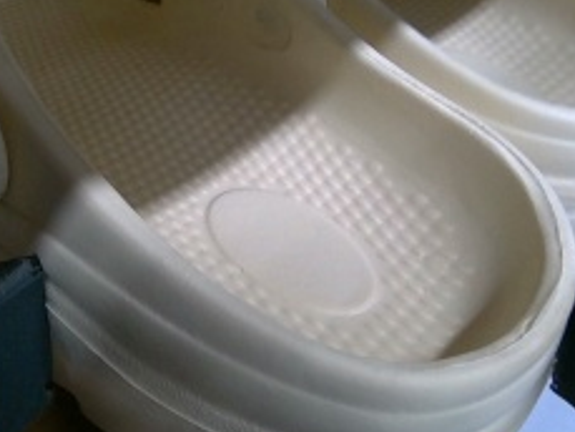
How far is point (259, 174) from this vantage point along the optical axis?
0.127 meters

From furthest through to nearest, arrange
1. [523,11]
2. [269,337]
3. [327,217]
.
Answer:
[523,11]
[327,217]
[269,337]

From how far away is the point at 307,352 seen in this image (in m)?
0.071

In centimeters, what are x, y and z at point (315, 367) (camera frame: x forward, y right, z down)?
(7.1, 0.4, 2.0)

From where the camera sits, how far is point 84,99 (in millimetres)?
140

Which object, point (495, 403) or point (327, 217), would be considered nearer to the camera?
point (495, 403)

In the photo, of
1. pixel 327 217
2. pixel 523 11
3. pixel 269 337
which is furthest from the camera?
pixel 523 11

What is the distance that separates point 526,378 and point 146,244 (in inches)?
2.25

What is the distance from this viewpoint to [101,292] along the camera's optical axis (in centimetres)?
7.4

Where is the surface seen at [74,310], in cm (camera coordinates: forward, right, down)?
(7.8, -3.1, 1.4)

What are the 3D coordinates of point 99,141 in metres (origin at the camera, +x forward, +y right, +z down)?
(0.130, -0.046, -0.018)

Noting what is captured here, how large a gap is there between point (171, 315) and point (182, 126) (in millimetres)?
75

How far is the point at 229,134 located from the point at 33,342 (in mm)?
73

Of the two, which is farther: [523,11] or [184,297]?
[523,11]

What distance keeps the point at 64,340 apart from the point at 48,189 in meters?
0.024

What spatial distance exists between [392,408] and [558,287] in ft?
0.102

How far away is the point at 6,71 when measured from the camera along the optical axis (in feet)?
0.243

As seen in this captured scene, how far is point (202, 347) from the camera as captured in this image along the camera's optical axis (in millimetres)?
70

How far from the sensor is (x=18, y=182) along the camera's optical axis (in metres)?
0.077

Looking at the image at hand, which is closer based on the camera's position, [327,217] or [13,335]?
[13,335]

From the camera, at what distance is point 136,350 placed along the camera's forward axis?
0.075m

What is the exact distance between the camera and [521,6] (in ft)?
0.584
